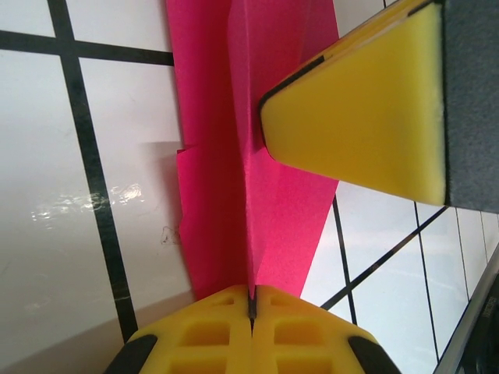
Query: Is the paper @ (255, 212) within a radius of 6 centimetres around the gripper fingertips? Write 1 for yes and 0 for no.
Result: 1
